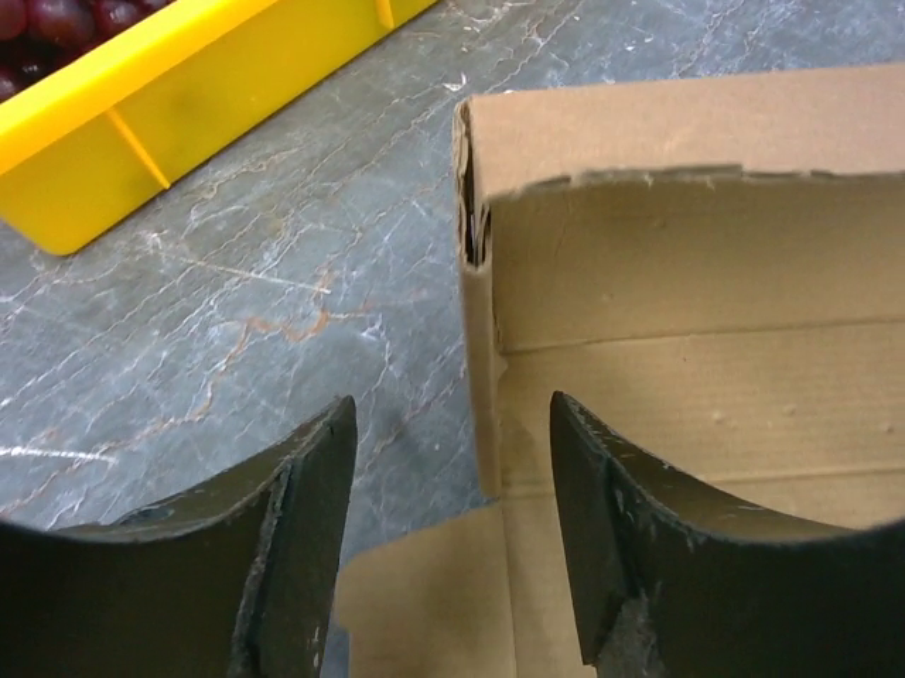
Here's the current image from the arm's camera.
With the yellow tray at x=108, y=130 as the reference, the box at x=752, y=295 lies to the right in the picture.
The vertical direction in the picture that takes the yellow tray at x=108, y=130 to the box at x=752, y=295 is down.
